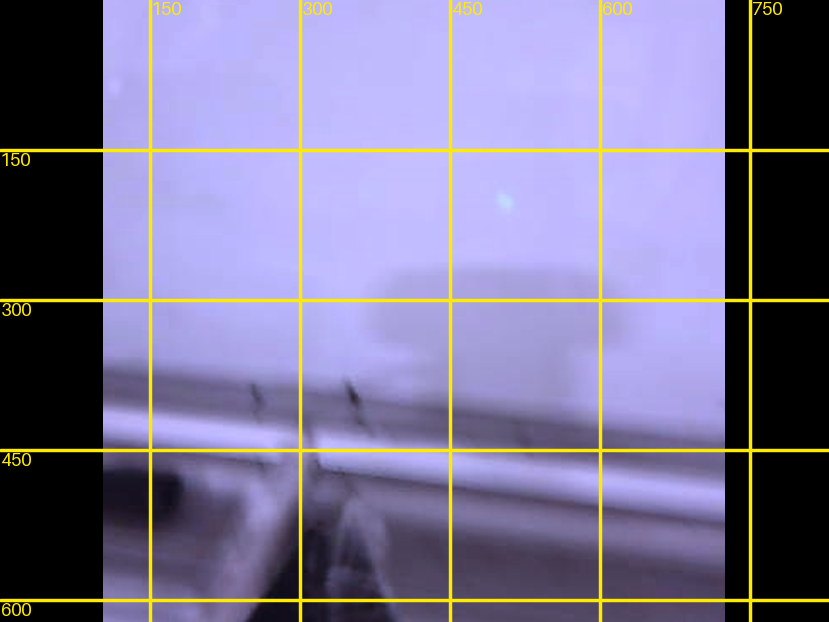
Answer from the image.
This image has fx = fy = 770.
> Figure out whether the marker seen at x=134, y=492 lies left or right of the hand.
left
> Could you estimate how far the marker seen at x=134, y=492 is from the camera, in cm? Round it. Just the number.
29
